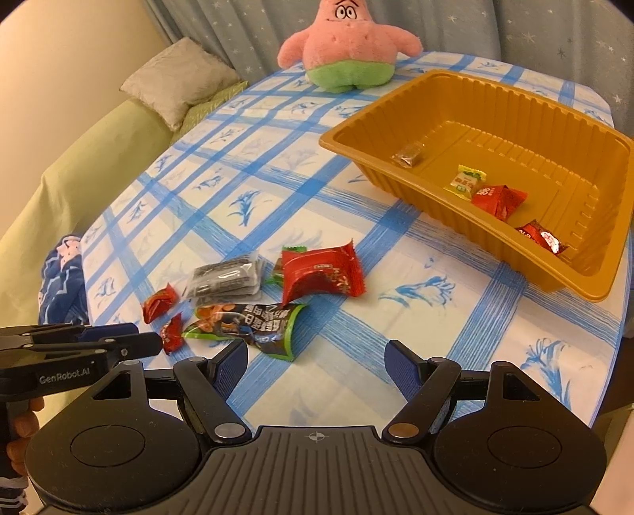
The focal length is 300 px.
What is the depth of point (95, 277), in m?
0.40
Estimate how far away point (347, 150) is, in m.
0.24
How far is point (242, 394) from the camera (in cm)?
21.3
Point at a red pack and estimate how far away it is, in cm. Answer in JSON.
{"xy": [166, 297], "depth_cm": 28.9}
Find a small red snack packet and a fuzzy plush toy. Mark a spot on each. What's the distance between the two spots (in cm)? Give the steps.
Small red snack packet: pixel (322, 270), depth ≈ 22.0 cm
Fuzzy plush toy: pixel (344, 50), depth ≈ 37.3 cm
Gap in the image plane ≈ 35.4 cm
Depth gap = 37.3 − 22.0 = 15.3 cm
Total distance = √(gap in the image plane² + depth gap²) = √(35.4² + 15.3²) = 38.6 cm
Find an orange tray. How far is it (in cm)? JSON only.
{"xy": [520, 142], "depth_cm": 25.6}
